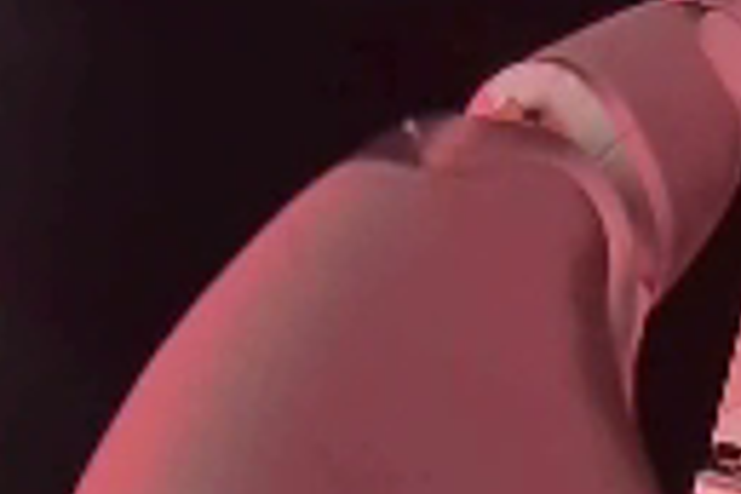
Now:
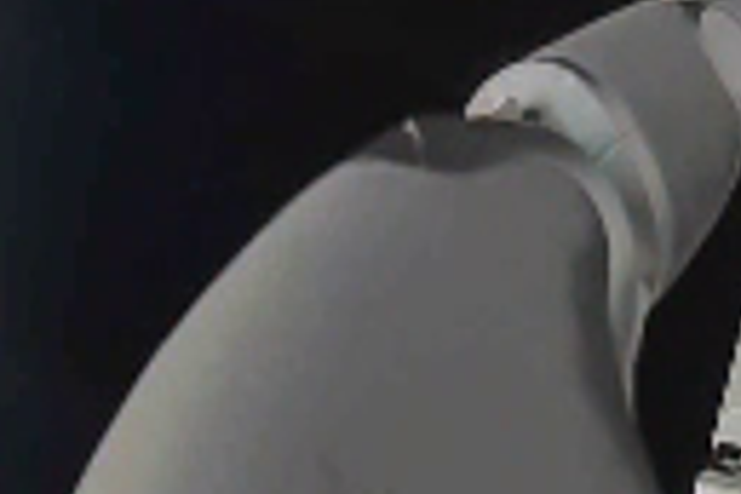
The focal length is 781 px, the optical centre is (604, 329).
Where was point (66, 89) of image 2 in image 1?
[60, 67]
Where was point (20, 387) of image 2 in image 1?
[25, 367]
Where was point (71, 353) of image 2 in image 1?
[76, 328]
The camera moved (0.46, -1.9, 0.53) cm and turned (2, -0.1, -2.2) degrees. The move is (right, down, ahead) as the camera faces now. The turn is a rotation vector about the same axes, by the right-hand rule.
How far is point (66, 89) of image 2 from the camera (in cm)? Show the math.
Same point in image 1: (60, 67)
Lens distortion: too large to triangulate
Depth by eye ≈ 86.0 cm
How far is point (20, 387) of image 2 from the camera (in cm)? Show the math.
Same point in image 1: (25, 367)
Lens distortion: too large to triangulate
Depth by eye ≈ 81.8 cm
